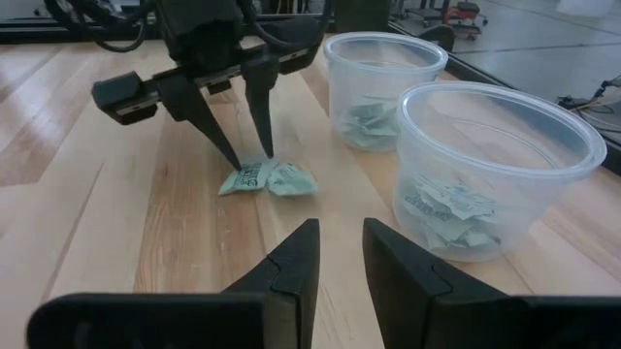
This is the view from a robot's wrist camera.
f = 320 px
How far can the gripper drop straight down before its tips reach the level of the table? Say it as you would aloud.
three inches

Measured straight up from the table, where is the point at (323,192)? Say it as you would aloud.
zero inches

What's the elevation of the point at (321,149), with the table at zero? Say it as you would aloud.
zero inches

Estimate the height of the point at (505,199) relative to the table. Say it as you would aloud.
three inches

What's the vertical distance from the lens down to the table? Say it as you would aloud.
seven inches

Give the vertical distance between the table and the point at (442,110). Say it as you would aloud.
three inches

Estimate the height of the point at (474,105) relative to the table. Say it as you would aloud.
three inches

